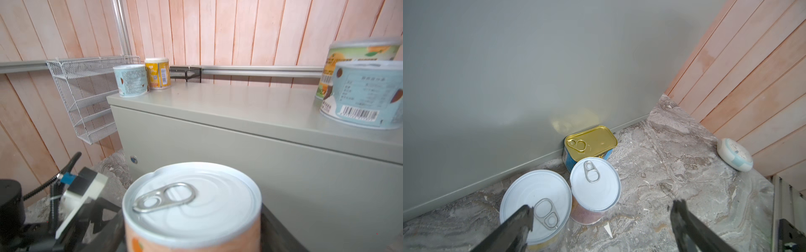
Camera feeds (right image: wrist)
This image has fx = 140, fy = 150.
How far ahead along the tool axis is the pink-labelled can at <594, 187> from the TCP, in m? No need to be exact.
Moving straight along its axis, the tool tip reaches the level of the pink-labelled can at <594, 187> after 0.08 m.
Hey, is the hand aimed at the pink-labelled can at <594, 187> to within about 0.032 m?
no
